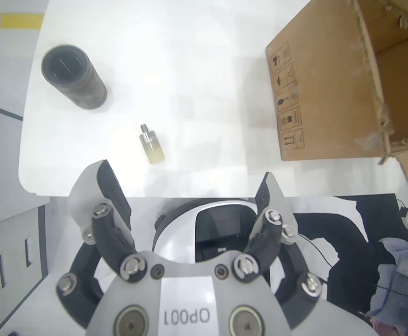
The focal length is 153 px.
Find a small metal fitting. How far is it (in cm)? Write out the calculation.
Pixel: (153, 146)
Edge pixels: (142, 124), (158, 163)
Apparent span = √((158 − 142)² + (163 − 124)²) = 42 px
Actual span ≈ 6.2 cm
Distance = focal length × actual span ÷ apparent span = 153 × 6.2 ÷ 42 = 22.6 cm
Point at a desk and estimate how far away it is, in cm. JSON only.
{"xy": [191, 63], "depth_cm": 26.2}
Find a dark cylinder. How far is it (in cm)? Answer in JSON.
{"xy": [74, 81], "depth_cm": 15.6}
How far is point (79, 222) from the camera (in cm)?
8.1
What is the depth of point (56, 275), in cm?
71.7
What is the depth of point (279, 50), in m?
0.266
